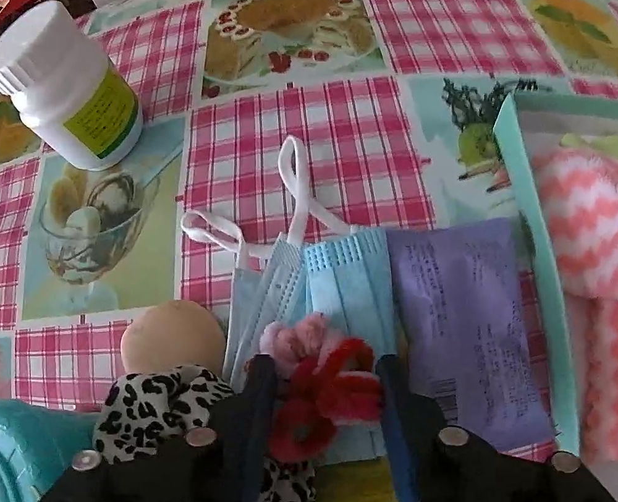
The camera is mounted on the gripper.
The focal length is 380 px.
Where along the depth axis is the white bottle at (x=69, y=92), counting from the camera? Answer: 146 millimeters
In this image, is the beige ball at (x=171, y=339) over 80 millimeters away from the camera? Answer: yes
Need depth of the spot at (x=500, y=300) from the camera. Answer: 138 millimeters
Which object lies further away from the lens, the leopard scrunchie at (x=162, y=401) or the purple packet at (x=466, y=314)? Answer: the purple packet
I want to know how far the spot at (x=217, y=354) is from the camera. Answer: 150 millimeters
